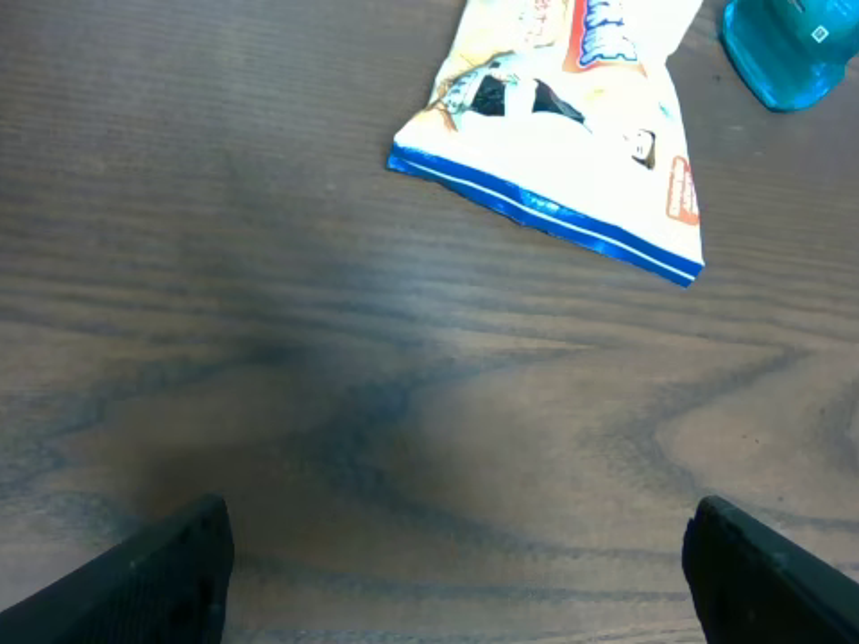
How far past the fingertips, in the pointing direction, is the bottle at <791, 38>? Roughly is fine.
27 centimeters.
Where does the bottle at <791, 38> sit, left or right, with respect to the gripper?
Right.
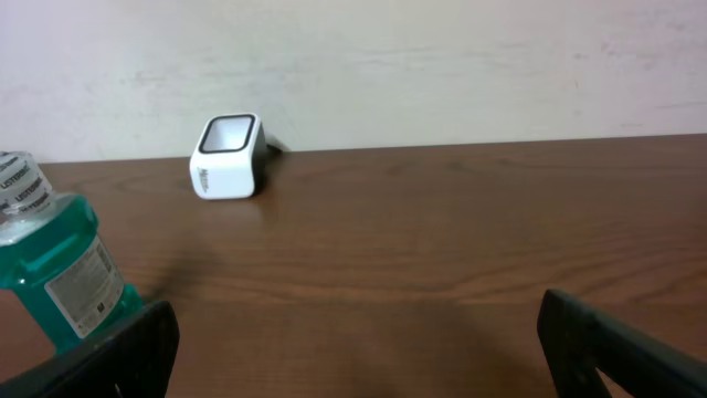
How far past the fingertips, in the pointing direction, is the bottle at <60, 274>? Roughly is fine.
13 centimeters.
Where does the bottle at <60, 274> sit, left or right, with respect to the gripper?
Left.
